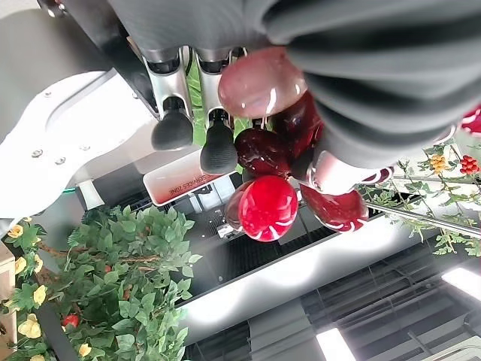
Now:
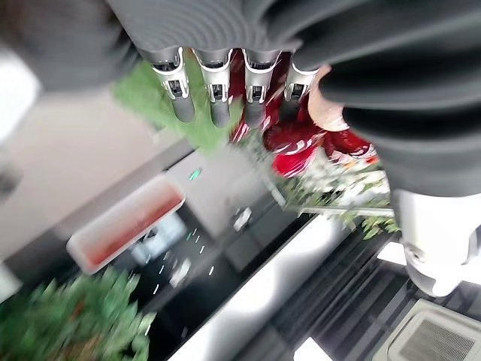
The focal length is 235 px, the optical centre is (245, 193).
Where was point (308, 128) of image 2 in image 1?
moved
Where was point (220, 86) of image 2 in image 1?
moved
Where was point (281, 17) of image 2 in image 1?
on the gripper
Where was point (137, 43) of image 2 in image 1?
on the gripper
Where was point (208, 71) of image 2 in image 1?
on the gripper
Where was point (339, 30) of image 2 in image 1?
on the gripper
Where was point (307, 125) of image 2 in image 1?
moved
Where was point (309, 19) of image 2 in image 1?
on the gripper
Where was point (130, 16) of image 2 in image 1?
on the gripper
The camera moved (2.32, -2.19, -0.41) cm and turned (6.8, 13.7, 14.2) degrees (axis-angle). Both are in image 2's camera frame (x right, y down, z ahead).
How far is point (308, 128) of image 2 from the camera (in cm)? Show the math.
Same point in image 1: it moved, so can't triangulate
Depth ≈ 23.7 cm
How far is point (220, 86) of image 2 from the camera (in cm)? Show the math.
Same point in image 1: it moved, so can't triangulate
Depth ≈ 11.8 cm
